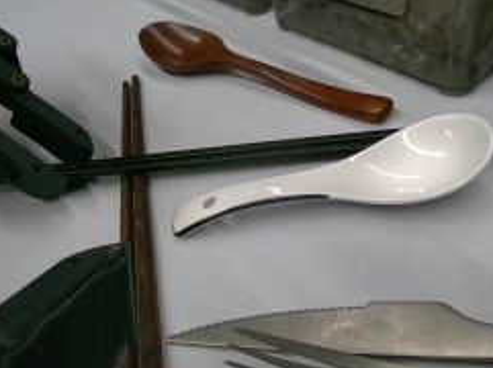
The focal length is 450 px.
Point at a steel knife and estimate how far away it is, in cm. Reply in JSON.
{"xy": [375, 326], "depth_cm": 14.7}
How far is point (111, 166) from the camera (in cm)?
21.8
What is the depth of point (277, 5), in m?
0.290
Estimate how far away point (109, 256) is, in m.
0.076
